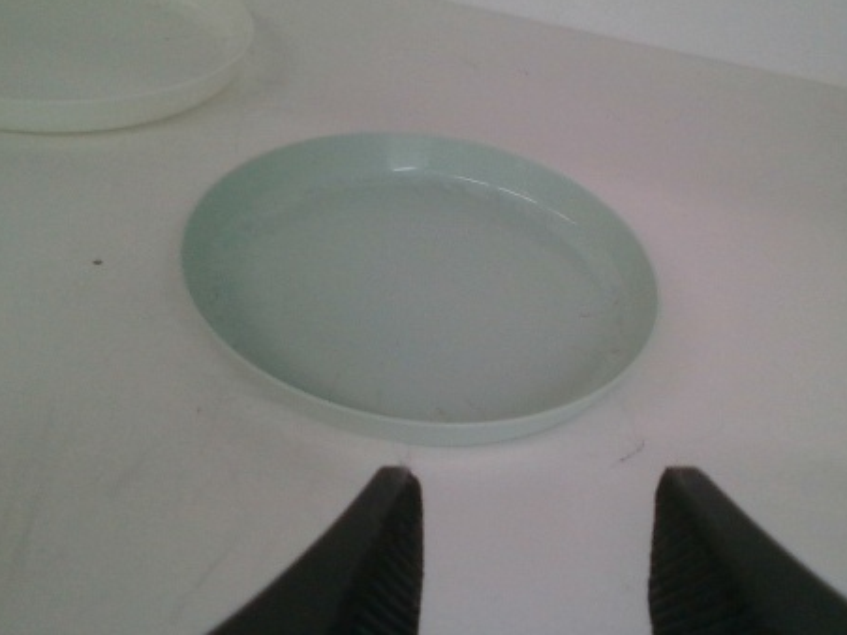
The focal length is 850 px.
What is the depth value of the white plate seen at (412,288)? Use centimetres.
Approx. 34.7 cm

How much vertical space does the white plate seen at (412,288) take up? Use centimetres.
Approx. 1.6 cm

